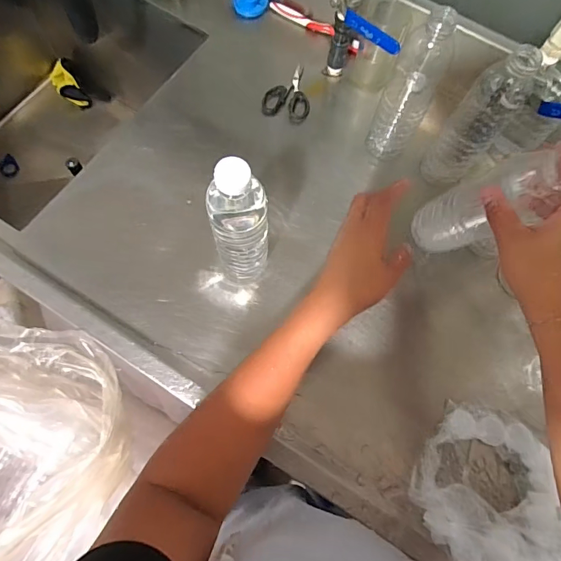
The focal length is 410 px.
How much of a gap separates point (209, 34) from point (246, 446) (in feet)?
2.104

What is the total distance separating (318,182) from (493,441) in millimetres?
395

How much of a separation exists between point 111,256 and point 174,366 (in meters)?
0.171

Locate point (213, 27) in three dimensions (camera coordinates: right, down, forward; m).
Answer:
(-0.111, -0.421, 0.679)

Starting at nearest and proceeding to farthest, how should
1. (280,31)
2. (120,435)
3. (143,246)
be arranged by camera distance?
(120,435)
(143,246)
(280,31)

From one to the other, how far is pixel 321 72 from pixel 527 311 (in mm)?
506

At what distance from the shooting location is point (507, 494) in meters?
0.464

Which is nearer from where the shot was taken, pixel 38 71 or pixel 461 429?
pixel 461 429

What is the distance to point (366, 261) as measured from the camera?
0.372m

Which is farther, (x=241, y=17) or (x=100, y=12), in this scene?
(x=100, y=12)

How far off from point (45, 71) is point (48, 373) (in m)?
0.934

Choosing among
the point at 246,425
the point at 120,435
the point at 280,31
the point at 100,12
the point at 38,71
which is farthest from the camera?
the point at 38,71

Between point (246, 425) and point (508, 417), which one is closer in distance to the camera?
point (246, 425)

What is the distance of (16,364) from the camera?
1.572 feet

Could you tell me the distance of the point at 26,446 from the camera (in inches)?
18.98

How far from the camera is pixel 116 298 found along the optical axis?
20.24 inches

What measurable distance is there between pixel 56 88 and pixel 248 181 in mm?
936

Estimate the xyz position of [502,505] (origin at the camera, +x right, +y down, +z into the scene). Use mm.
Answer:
(251, 253, 460)

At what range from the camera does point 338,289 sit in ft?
1.187

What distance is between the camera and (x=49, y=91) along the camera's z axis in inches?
40.23

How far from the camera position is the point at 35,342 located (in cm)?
48.4

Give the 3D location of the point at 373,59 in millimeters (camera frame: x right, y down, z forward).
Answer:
(141, -335, 619)

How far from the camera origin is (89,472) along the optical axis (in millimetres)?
449
